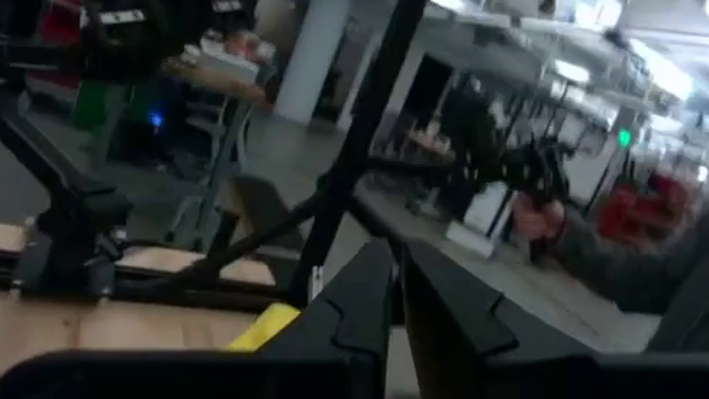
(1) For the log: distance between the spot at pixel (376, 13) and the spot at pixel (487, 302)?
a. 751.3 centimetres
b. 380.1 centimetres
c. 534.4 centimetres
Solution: c
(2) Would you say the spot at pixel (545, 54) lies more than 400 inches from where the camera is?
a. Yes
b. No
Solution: b
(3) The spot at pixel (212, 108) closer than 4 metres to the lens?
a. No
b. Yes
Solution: b
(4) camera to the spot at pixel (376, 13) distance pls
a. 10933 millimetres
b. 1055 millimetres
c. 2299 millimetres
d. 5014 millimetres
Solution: d
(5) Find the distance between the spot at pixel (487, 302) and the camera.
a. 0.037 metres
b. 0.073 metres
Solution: b
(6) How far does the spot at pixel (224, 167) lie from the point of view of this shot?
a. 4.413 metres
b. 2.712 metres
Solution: b
